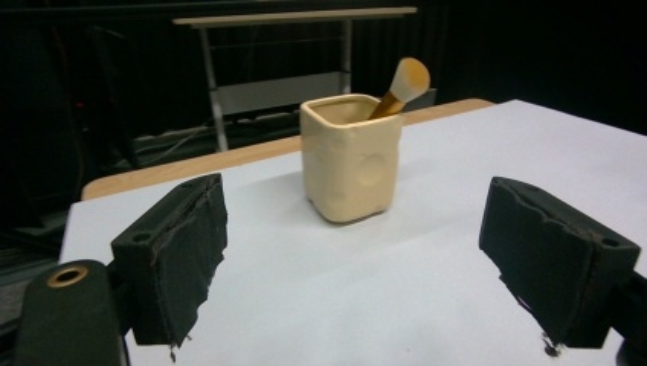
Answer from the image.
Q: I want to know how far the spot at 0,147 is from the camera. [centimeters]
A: 112.8 centimetres
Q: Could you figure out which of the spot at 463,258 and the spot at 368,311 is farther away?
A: the spot at 463,258
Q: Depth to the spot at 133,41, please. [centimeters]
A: 178.2 centimetres
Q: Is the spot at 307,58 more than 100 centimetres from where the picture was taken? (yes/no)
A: yes
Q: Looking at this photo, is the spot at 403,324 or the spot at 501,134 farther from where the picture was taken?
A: the spot at 501,134
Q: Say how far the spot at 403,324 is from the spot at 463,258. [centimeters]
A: 9.6 centimetres
